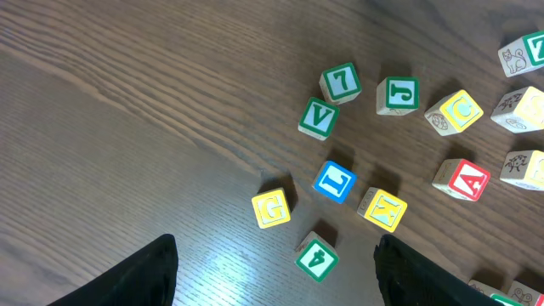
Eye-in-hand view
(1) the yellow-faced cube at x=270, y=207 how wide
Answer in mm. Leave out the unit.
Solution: 31
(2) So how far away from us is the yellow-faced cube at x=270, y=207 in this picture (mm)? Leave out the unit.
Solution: 255
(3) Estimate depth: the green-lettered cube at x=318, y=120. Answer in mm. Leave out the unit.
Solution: 257
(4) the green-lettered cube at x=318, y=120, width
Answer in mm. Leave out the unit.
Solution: 30
